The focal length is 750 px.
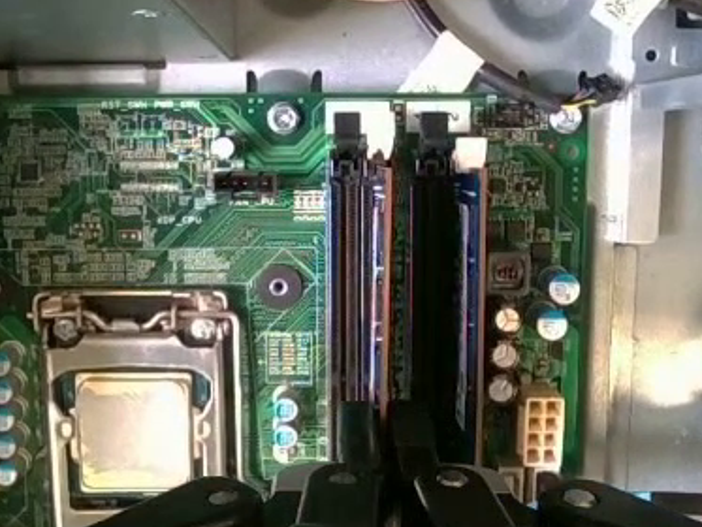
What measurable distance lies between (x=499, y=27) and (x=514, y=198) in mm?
46

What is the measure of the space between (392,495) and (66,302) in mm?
102

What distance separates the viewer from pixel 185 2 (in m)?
0.118

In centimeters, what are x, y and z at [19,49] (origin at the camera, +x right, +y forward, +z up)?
(-7.8, 16.9, 5.0)

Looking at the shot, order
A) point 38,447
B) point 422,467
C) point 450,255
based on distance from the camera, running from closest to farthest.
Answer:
1. point 422,467
2. point 450,255
3. point 38,447

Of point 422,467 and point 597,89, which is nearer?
point 422,467

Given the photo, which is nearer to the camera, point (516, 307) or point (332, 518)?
point (332, 518)

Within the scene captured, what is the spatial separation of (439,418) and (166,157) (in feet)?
0.308

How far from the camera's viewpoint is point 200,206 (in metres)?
0.190

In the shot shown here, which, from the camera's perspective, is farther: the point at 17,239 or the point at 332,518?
the point at 17,239

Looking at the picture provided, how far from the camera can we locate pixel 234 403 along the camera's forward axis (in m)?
0.196

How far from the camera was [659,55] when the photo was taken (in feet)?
0.637

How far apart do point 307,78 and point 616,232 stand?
9.3 centimetres

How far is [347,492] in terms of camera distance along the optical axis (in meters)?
0.119

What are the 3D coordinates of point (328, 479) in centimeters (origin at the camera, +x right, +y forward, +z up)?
(-0.4, 12.5, -3.6)

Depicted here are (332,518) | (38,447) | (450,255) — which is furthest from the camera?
(38,447)

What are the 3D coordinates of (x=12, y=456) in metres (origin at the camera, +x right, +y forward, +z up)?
(-0.089, 0.194, -0.051)

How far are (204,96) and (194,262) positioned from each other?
0.043 m

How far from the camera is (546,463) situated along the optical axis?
19.4 cm

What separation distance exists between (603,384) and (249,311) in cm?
10.3

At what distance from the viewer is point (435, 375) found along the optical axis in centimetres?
17.8

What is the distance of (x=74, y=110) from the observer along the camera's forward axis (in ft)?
0.607

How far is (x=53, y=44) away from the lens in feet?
0.523
